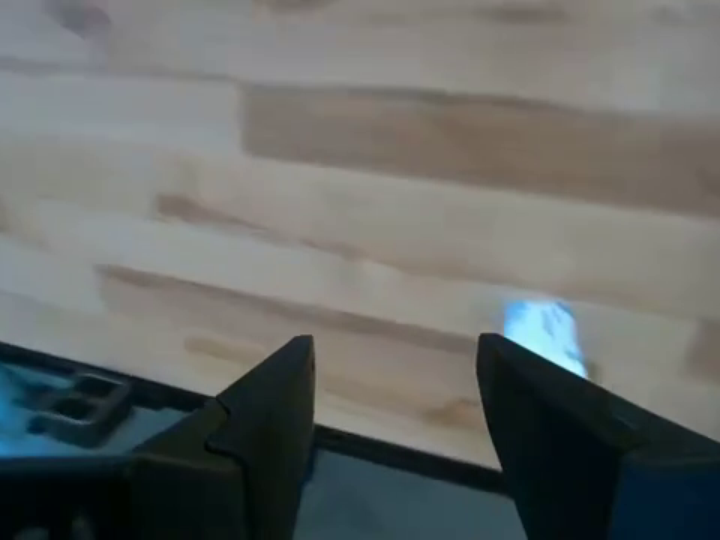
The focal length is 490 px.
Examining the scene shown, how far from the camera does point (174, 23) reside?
26.1cm

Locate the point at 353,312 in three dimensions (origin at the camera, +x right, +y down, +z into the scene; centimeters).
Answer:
(-0.4, 2.6, 30.3)

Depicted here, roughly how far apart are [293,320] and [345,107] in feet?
0.454

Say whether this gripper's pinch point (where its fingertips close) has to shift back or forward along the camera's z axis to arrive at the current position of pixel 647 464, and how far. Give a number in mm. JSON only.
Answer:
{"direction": "back", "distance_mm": 55}

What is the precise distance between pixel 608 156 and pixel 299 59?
160mm

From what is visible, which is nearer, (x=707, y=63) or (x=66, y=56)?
(x=707, y=63)

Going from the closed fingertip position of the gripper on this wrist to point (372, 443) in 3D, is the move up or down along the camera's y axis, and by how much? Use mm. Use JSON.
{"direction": "down", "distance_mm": 103}

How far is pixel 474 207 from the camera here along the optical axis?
25.6 cm

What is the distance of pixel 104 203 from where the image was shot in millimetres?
323

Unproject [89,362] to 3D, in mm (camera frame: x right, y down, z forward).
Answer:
(-220, 75, 392)

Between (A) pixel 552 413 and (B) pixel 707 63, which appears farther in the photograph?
(B) pixel 707 63

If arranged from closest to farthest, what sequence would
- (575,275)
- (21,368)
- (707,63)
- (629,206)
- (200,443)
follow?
(200,443) < (707,63) < (629,206) < (575,275) < (21,368)

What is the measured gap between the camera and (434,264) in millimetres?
276

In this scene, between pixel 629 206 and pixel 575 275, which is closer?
pixel 629 206

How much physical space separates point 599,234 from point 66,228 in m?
0.342

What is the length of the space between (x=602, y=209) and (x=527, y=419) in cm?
19.1

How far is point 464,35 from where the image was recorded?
0.226 m

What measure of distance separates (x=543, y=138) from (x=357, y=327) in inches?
5.99

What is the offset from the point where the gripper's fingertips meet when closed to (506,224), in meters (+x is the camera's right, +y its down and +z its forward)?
(0.066, -0.043, 0.146)

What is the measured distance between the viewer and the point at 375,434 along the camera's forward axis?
0.337 meters

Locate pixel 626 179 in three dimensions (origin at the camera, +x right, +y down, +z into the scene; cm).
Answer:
(12.7, -4.3, 23.1)

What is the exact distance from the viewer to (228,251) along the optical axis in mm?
310

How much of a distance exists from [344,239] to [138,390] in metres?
0.214

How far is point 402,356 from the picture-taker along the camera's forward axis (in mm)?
306

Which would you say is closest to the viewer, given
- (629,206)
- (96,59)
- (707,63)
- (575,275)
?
(707,63)

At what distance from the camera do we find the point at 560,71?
8.69 inches

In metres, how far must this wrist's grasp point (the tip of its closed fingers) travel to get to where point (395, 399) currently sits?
0.222
